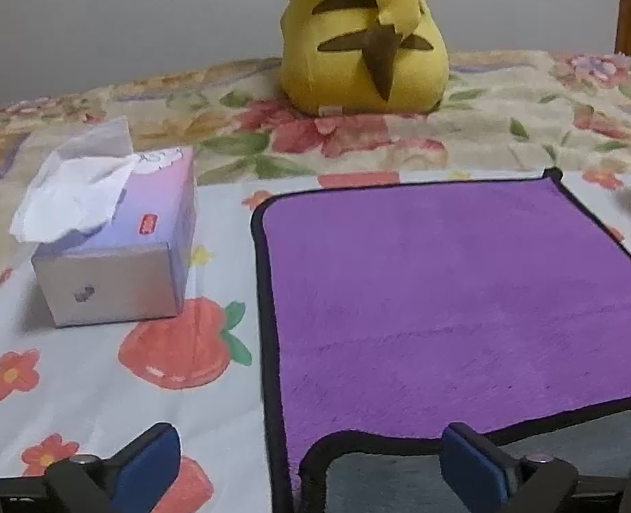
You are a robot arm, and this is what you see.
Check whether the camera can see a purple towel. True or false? true
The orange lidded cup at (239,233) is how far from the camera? not in view
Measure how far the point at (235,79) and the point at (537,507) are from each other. 83.4 cm
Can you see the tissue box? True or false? true
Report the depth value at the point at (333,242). 37.1 cm
